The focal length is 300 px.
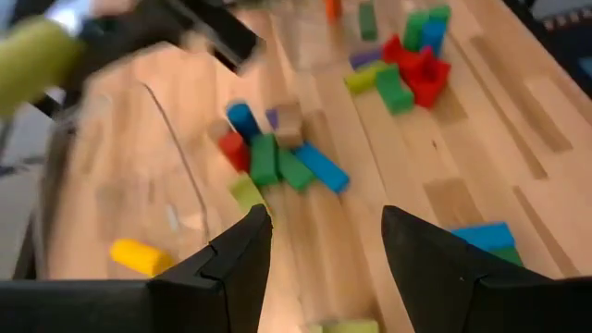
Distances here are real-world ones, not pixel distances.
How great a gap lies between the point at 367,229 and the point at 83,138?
0.47 metres

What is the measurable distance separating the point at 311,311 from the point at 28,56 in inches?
12.01

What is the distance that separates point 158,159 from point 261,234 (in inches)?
15.89

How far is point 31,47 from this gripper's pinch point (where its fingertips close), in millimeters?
195

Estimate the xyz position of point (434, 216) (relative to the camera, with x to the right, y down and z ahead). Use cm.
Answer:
(15.2, 5.3, 33.4)

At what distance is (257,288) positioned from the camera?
0.274 feet

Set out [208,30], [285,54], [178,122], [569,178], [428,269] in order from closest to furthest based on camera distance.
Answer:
1. [428,269]
2. [208,30]
3. [569,178]
4. [178,122]
5. [285,54]

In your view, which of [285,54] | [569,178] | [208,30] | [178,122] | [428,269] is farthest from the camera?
[285,54]

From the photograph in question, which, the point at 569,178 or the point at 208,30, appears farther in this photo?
the point at 569,178

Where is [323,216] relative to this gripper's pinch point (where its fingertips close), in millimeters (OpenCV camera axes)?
(19, 37, 247)

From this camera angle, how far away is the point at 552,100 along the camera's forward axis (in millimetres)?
376

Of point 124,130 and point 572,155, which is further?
point 124,130

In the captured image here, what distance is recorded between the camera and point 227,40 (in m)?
0.18

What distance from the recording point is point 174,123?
466 mm

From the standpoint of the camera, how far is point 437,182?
0.35m

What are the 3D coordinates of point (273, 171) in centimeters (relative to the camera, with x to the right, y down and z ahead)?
(-3.1, 0.2, 36.3)

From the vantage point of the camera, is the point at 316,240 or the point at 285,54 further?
the point at 285,54

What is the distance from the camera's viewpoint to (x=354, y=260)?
12.89 inches

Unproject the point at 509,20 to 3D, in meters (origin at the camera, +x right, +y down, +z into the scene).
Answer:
(0.319, -0.226, 0.450)

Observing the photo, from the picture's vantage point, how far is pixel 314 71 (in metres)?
0.47

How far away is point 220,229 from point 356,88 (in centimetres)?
26.8

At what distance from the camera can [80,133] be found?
48.9cm

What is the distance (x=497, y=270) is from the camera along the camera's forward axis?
0.06 meters

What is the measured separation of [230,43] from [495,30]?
447mm

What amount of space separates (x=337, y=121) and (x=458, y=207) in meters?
0.19

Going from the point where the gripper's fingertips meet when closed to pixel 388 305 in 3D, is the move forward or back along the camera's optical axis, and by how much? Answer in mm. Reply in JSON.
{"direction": "forward", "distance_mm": 192}

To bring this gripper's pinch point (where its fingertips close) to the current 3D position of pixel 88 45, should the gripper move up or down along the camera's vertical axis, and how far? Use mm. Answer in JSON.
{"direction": "up", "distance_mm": 94}
